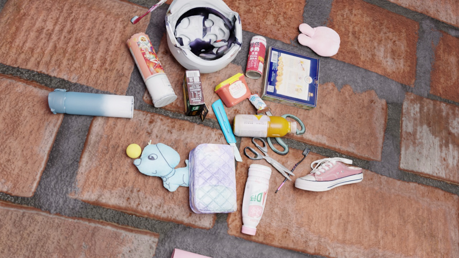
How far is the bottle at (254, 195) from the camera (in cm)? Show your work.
Edge pixels: (261, 164), (248, 234)
True span: about 20.6 cm
Span in the image = sqrt((261 - 248)^2 + (234 - 164)^2) = 71 px
Focal length: about 330 px
Distance = focal length * true span / span in the image = 330 * 20.6 / 71 = 95.7 cm
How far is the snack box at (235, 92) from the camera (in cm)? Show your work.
Edge pixels: (214, 92), (244, 75)
True span: about 10.3 cm
Span in the image = sqrt((244 - 214)^2 + (92 - 75)^2) = 34 px
Distance = focal length * true span / span in the image = 330 * 10.3 / 34 = 100.0 cm
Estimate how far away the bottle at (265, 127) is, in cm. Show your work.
Edge pixels: (233, 125), (296, 126)
True span: about 19.2 cm
Span in the image = sqrt((296 - 233)^2 + (126 - 125)^2) = 63 px
Distance = focal length * true span / span in the image = 330 * 19.2 / 63 = 100.6 cm
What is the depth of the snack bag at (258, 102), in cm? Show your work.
Edge pixels: (251, 92), (270, 115)
True span: about 9.3 cm
Span in the image = sqrt((270 - 251)^2 + (115 - 92)^2) = 30 px
Distance = focal length * true span / span in the image = 330 * 9.3 / 30 = 102.3 cm
